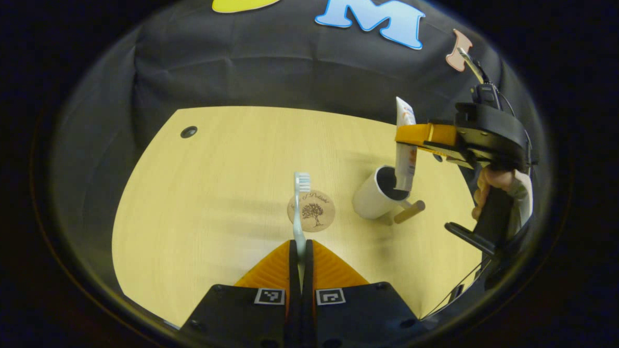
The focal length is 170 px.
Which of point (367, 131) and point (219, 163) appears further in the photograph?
point (367, 131)

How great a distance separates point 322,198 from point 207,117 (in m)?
0.484

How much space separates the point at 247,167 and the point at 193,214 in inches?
6.88

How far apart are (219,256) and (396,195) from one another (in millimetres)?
369

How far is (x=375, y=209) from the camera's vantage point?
0.288m

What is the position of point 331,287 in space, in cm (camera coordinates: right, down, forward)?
(1.3, 7.0, 6.9)

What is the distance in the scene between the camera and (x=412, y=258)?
277mm

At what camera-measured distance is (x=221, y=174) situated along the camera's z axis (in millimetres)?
339

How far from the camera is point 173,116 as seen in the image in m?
0.443

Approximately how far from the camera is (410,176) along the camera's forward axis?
8.91 inches

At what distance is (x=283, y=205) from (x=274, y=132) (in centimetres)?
24.5

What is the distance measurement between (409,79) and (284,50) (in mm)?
532

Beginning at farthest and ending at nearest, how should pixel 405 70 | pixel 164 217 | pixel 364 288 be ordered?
pixel 405 70, pixel 164 217, pixel 364 288

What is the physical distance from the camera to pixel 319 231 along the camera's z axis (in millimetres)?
299

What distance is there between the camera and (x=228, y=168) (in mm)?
353

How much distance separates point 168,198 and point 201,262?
0.615 ft

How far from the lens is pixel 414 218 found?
0.343 meters

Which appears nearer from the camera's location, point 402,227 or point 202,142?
point 402,227

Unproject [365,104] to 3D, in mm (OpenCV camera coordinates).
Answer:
(245, -340, 624)

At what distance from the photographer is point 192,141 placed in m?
0.383

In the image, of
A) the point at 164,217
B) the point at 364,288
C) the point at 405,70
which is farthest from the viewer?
the point at 405,70

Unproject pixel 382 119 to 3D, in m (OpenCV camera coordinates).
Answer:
(0.346, -0.292, 0.687)
